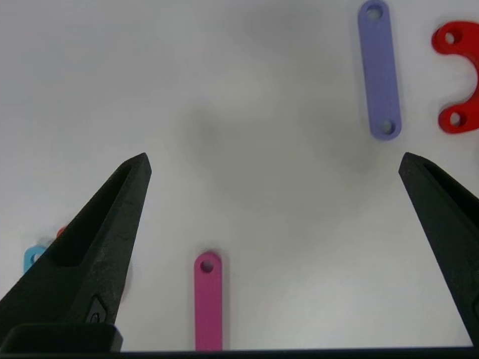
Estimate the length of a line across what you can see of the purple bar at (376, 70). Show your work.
True span ~ 2.0 cm
Edges: (363, 72), (395, 68)
Apparent span = sqrt((395 - 363)**2 + (72 - 68)**2) = 32 px
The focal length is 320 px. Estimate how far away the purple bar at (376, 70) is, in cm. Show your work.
Depth = focal length * true span / apparent span = 320 * 2.0 / 32 = 20.0 cm
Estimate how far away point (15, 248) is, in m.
0.239
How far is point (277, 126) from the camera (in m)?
0.216
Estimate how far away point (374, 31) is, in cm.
20.1
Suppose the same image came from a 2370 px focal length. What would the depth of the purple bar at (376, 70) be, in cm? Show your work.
Depth = focal length * true span / apparent span = 2370 * 2.0 / 32 = 148.1 cm
